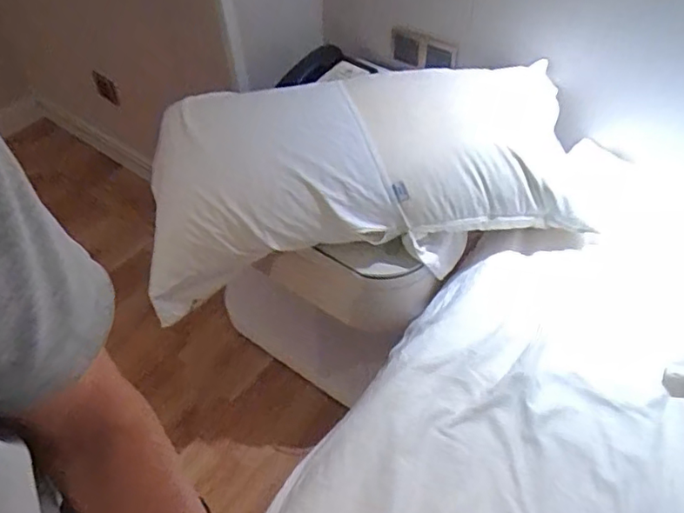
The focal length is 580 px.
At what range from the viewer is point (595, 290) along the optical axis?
3.342 feet

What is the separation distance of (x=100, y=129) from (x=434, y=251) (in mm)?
1394

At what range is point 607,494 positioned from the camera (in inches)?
30.85

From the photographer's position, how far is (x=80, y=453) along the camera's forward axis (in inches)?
14.31

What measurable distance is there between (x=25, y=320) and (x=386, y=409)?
638 millimetres

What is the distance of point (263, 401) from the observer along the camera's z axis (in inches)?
62.77

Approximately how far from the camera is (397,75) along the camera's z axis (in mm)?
1227

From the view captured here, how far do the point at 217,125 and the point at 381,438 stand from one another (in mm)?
627

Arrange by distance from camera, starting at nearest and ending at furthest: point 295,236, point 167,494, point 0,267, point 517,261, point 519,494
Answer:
point 0,267
point 167,494
point 519,494
point 295,236
point 517,261

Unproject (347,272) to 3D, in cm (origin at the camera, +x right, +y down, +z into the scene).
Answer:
(1.0, 2.8, 103.4)

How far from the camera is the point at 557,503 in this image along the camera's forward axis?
77.1cm

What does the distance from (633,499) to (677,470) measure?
0.07 m

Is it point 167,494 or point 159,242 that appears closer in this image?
point 167,494

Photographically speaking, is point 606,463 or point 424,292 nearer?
point 606,463

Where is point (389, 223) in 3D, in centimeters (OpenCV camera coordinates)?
(7.9, -5.4, 97.4)

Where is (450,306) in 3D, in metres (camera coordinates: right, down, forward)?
(0.184, 0.085, 0.995)

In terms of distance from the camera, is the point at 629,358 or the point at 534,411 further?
the point at 629,358

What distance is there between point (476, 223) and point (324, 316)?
38.7cm

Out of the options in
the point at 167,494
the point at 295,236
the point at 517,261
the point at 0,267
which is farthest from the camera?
the point at 517,261

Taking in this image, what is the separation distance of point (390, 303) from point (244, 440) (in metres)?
0.58

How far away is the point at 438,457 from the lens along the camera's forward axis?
814 mm

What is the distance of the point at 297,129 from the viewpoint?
39.00 inches

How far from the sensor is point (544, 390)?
2.821 ft
